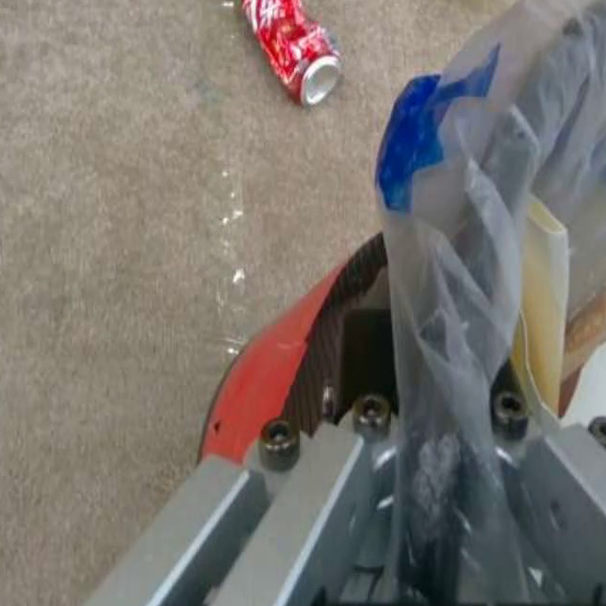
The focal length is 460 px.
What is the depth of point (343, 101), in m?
0.57
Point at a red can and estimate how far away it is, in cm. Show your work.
Position in the image: (300, 48)
Edges: (262, 46), (308, 16)
Span in pixels = √((308 − 262)² + (46 − 16)²) = 55 px
Actual span ≈ 5.8 cm
Distance from the camera = focal length × actual span / span in pixels = 460 × 5.8 / 55 = 48.5 cm
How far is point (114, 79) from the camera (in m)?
0.46
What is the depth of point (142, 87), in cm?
47.2
